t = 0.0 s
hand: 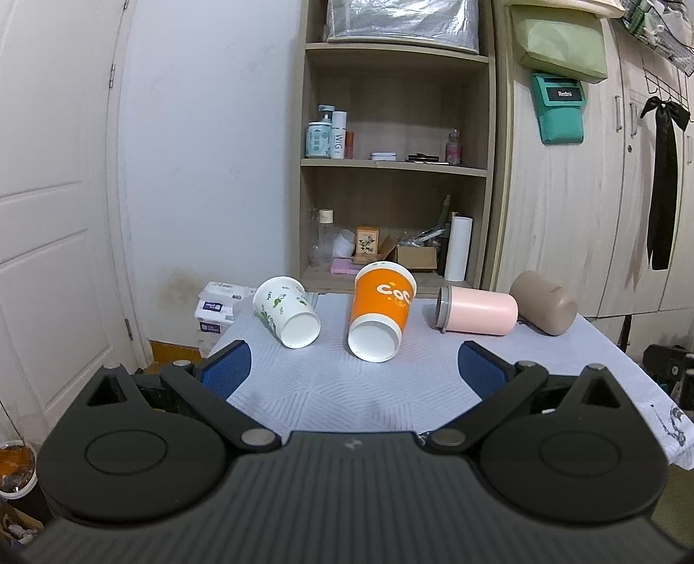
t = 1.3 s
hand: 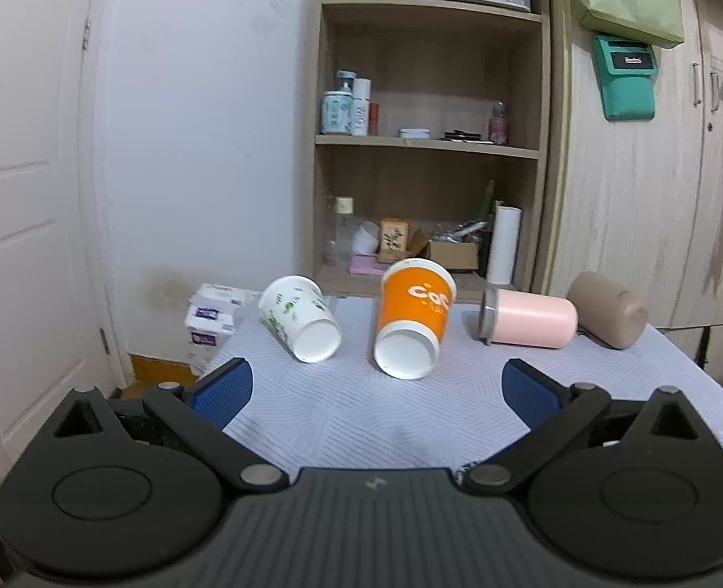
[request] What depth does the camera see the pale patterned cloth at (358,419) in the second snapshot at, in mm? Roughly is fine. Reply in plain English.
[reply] Somewhere near 314 mm.
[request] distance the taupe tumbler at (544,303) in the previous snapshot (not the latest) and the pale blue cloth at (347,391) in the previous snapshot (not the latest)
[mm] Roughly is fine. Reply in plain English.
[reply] It comes to 319 mm.
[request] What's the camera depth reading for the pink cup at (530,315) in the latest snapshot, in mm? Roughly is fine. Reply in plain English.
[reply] Roughly 414 mm from the viewpoint.
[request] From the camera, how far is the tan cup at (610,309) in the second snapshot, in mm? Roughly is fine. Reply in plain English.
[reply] About 412 mm.
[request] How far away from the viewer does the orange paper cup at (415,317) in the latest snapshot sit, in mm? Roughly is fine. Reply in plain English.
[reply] Maybe 364 mm.
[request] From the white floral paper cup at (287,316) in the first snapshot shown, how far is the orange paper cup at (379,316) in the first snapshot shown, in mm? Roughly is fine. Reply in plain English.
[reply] Roughly 106 mm in a straight line.
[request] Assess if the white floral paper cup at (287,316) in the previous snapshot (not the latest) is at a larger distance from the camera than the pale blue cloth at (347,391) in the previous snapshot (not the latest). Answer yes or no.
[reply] yes
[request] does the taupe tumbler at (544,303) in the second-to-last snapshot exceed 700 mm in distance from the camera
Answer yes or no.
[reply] no
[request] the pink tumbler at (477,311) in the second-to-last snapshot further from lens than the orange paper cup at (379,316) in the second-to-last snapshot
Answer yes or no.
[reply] yes
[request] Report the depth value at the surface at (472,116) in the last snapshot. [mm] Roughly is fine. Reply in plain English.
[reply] Roughly 933 mm from the viewpoint.
